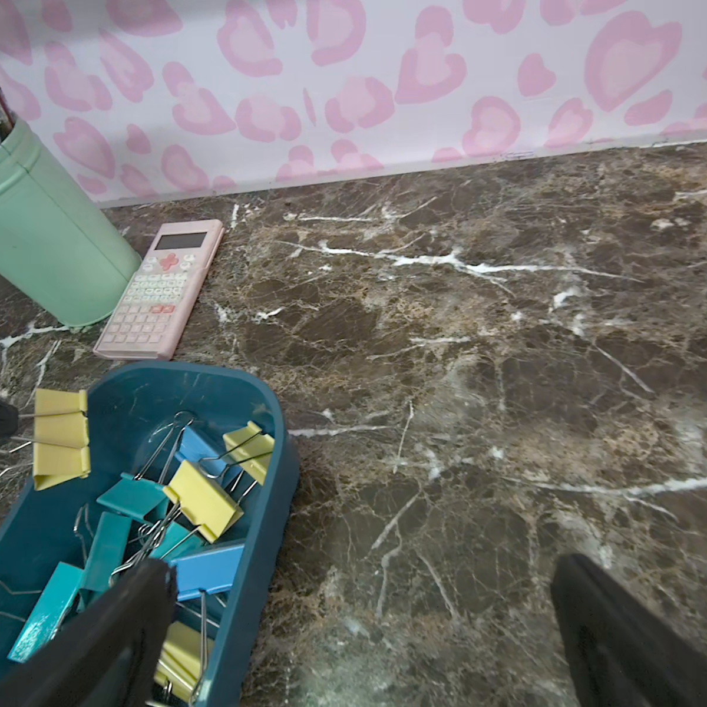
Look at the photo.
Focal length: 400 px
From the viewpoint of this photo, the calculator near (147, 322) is 37.8 cm away.
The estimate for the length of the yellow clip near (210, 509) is 5.2 cm.
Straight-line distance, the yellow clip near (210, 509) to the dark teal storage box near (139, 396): 10.2 cm.
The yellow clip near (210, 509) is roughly 2.9 cm across.
